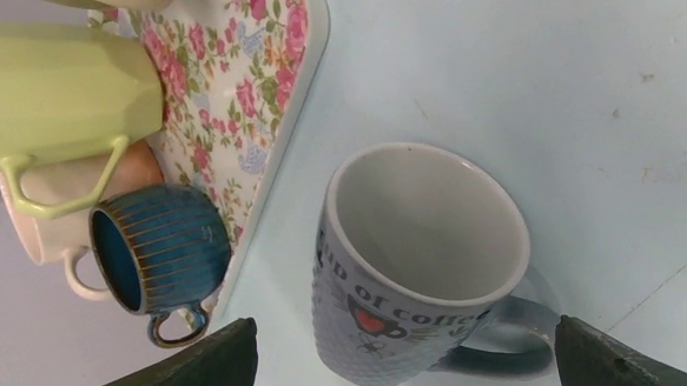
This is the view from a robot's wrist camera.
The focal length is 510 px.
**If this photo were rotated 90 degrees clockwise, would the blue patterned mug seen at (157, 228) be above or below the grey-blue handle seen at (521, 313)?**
above

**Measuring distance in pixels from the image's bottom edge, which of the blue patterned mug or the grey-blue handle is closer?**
the grey-blue handle

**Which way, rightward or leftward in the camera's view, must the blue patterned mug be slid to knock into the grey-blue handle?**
rightward

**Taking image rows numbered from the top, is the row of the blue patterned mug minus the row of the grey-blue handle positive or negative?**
negative

